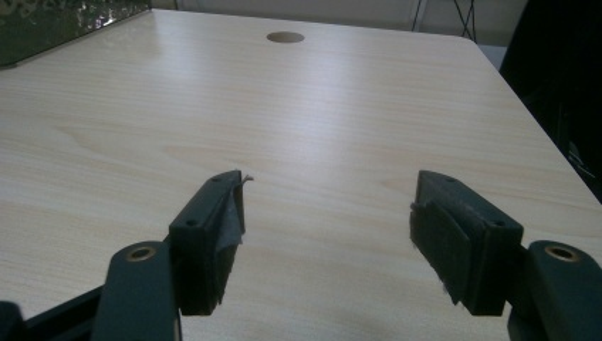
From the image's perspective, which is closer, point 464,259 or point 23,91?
point 464,259

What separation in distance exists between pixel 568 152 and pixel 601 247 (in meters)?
1.082

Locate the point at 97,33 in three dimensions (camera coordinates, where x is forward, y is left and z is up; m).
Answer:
(0.566, 0.376, 0.253)

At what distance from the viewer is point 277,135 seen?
1.027 feet

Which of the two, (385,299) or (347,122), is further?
(347,122)

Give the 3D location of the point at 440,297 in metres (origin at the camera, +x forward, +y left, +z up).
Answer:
(0.182, -0.083, -0.076)

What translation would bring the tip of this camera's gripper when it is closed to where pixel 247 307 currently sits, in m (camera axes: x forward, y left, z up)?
(0.062, 0.039, -0.071)

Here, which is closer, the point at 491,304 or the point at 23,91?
the point at 491,304

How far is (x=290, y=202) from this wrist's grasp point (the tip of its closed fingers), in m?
0.131

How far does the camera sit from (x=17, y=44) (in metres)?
0.436

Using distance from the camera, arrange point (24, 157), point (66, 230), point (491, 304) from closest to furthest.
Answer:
point (491, 304) < point (66, 230) < point (24, 157)

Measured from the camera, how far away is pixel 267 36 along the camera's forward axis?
1.902ft

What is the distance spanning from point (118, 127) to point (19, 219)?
0.422 feet

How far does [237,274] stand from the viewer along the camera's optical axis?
189 millimetres

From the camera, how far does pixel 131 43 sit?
0.532 meters

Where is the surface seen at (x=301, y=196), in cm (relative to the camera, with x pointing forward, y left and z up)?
(24.6, -0.1, -2.1)

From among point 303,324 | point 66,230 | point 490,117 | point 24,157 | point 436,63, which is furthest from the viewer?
point 436,63

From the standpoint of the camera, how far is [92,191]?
244 millimetres

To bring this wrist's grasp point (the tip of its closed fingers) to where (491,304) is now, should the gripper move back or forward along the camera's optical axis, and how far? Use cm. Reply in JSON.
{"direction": "back", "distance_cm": 4.1}

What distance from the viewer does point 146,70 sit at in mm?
437

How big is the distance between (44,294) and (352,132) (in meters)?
0.272

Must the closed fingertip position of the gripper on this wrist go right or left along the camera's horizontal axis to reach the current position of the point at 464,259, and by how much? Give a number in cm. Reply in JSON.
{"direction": "right", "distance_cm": 3.0}

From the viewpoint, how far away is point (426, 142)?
0.313 meters

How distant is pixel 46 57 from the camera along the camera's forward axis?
47.1 cm

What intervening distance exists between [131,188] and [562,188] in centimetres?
36.4

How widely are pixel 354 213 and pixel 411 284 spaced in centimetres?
6.4

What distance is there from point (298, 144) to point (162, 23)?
515 millimetres
